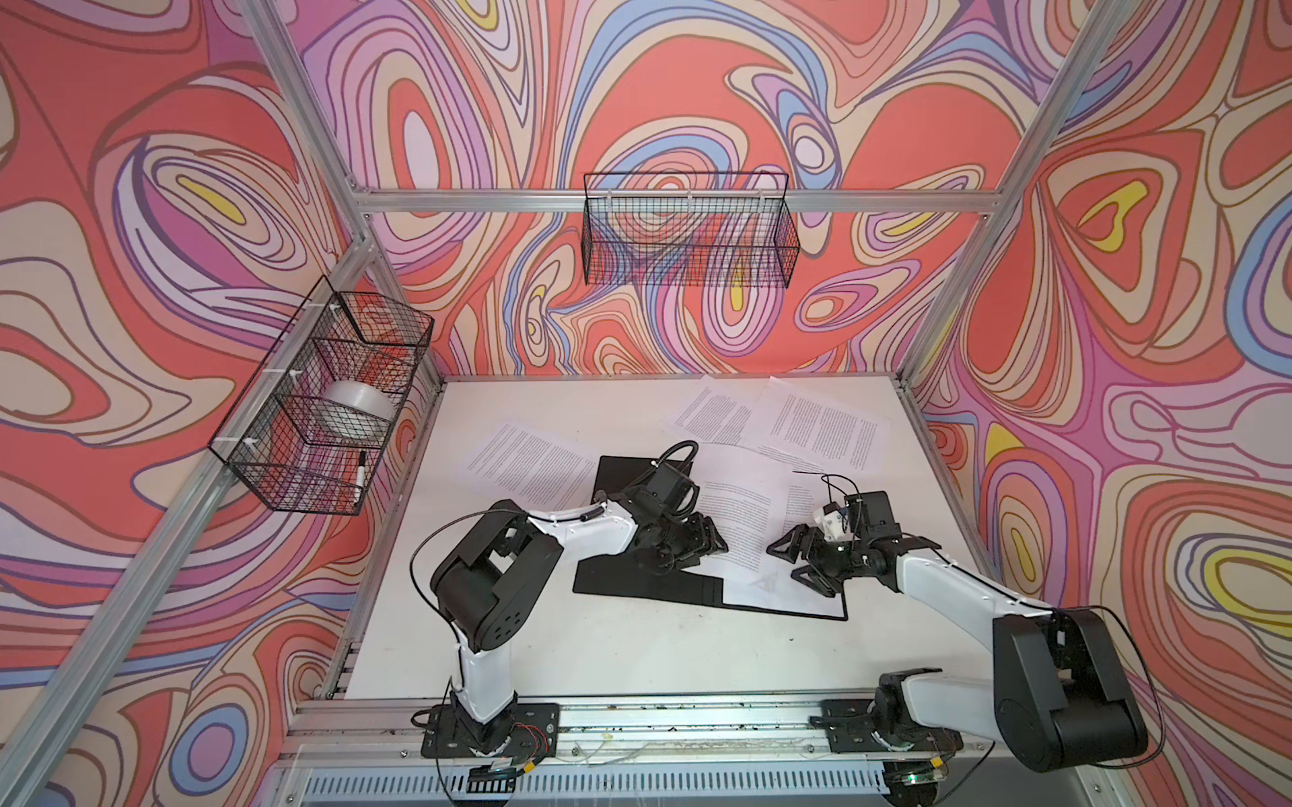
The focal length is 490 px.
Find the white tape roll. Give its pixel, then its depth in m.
(350, 412), 0.713 m
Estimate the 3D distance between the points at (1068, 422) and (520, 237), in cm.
102.6
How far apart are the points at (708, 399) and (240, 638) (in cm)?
94.2
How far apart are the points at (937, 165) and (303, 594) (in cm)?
133.1
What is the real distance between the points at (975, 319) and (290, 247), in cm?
128.9
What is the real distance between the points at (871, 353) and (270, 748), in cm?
138.9
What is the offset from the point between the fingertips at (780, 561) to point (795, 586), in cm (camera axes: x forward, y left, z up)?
-0.6, -2.4, -4.3
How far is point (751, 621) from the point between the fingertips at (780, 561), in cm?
11.6
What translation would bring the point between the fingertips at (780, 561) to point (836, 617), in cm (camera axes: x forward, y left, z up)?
-4.1, -8.6, -8.4
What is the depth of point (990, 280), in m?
0.996
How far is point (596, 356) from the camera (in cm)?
123.9
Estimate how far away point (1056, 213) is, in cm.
82.2
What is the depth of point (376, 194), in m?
0.898
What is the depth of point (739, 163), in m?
0.909
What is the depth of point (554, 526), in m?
0.545
